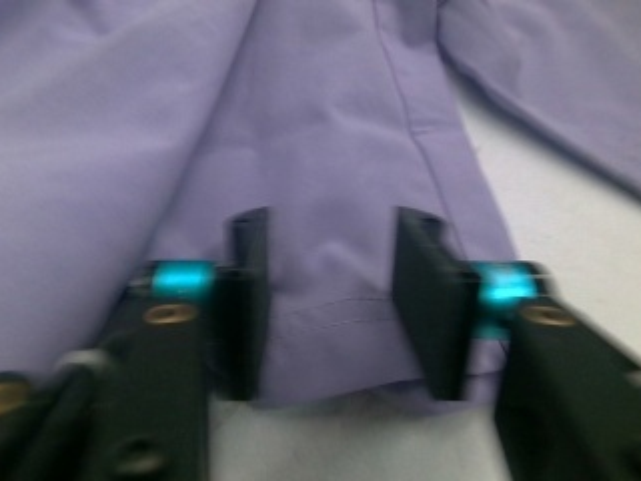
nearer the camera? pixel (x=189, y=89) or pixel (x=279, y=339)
pixel (x=279, y=339)
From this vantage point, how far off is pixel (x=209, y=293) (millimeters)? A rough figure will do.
78 millimeters
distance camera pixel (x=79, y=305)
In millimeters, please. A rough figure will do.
88 millimeters
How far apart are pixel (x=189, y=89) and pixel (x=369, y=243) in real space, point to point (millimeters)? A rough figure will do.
75 millimeters
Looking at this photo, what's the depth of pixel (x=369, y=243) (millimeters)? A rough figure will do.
110 millimeters
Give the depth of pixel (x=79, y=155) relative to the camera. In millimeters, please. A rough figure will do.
102 millimeters
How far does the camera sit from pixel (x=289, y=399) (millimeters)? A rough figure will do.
86 millimeters
